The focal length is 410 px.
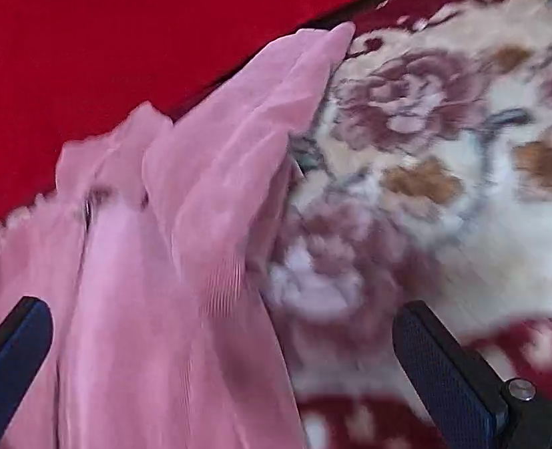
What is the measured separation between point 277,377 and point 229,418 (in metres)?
0.038

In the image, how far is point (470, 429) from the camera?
0.075m

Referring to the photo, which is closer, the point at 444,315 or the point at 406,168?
the point at 444,315

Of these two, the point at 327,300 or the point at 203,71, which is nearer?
the point at 327,300

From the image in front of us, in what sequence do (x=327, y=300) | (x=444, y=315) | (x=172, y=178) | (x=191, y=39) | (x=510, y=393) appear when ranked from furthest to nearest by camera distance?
(x=191, y=39) → (x=172, y=178) → (x=327, y=300) → (x=444, y=315) → (x=510, y=393)

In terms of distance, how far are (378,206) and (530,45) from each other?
8.79 inches

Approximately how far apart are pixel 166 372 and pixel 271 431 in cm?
8.7

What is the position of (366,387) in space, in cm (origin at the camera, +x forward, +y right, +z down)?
(21.8, 5.3, 9.3)

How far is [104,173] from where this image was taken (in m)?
0.379

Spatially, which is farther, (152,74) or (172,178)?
(152,74)

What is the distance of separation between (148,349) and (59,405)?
99 mm

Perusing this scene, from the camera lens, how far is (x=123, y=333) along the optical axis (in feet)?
0.952

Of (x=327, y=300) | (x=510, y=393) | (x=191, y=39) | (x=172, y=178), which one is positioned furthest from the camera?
(x=191, y=39)

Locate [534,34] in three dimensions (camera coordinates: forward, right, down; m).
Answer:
(0.304, 0.256, -0.168)

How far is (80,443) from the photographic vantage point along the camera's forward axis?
251mm

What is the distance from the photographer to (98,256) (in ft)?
1.130

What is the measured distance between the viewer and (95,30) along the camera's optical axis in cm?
50.6

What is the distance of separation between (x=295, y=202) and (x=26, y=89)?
1.685ft

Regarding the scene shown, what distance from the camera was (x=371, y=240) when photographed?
0.266 metres

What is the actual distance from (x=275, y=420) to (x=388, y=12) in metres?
0.439

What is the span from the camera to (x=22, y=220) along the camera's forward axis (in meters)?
0.478

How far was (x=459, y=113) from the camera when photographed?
0.290 m

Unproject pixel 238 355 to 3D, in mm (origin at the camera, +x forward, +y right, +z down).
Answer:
(244, -21, 81)
